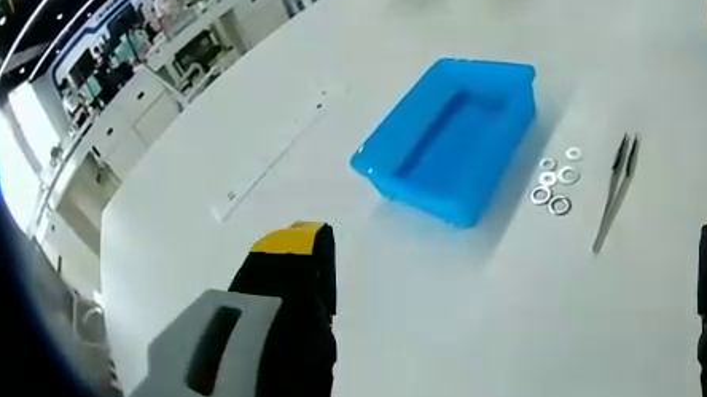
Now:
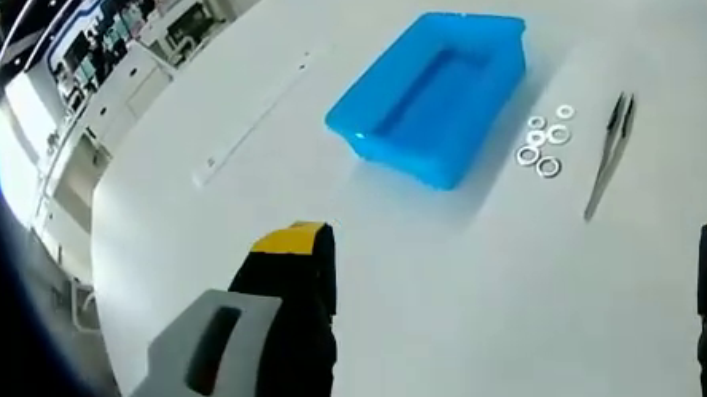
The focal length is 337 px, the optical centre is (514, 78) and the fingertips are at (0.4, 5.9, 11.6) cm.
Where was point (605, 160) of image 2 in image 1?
[611, 198]
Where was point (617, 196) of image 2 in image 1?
[623, 230]
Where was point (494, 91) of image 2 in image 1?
[507, 134]
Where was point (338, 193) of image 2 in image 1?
[359, 228]
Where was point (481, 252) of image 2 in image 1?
[499, 285]
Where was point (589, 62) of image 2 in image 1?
[595, 100]
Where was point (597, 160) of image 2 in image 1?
[604, 198]
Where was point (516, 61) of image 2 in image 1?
[527, 106]
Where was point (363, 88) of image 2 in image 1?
[385, 132]
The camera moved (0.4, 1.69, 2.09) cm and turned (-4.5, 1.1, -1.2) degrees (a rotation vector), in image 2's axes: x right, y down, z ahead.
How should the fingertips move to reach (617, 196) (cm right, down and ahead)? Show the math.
Match in image 1: (623, 230)
Lens distortion: too large to triangulate
Estimated depth: about 21.5 cm
Right of the camera: about 7.1 cm
Down from the camera: about 8.2 cm
Offset = (right, down, depth) - fingertips = (7.1, 8.2, 21.5) - (0.4, 5.9, 11.6) = (6.7, 2.3, 9.9) cm
Between the fingers? no
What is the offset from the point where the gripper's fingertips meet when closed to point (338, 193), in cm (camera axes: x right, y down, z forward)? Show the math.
Match in image 1: (359, 228)
Lens distortion: too large to triangulate
Estimated depth: about 25.2 cm
Right of the camera: about -15.3 cm
Down from the camera: about 10.1 cm
Offset = (right, down, depth) - fingertips = (-15.3, 10.1, 25.2) - (0.4, 5.9, 11.6) = (-15.7, 4.2, 13.6) cm
Between the fingers? no
